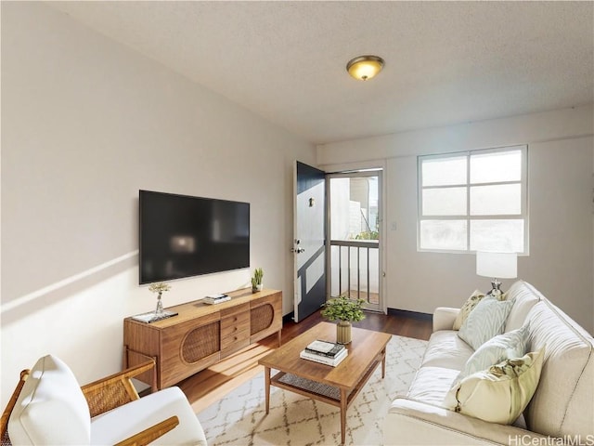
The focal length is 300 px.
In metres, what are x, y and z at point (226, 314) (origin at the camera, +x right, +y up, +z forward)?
(-0.59, -0.77, 2.50)

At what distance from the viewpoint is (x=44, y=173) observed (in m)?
1.75

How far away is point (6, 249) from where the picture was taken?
5.28ft

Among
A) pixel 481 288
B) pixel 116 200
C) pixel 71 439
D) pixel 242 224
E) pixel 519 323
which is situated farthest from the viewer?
pixel 481 288

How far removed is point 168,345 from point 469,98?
3.52m

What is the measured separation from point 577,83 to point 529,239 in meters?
1.68

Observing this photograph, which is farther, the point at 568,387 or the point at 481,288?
the point at 481,288

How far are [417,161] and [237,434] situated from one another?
3.76m

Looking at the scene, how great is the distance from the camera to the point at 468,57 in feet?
7.52

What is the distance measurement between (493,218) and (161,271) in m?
3.83

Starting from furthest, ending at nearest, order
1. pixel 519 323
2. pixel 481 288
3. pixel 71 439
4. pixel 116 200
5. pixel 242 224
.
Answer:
pixel 481 288 > pixel 242 224 > pixel 116 200 > pixel 519 323 > pixel 71 439

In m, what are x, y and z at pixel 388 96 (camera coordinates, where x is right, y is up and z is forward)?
(0.92, 1.28, 2.99)

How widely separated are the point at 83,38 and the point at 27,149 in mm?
842

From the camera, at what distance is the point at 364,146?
445cm

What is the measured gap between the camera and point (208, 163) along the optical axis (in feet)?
9.35

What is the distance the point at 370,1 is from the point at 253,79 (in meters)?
1.24

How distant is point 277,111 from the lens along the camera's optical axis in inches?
134

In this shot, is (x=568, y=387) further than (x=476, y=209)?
No

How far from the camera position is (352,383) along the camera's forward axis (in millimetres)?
1640

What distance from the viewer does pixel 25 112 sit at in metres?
1.69

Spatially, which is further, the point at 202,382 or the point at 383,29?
the point at 202,382

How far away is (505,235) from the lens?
12.1 ft

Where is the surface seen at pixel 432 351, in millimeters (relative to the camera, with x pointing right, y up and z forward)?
(913, -869, 2010)
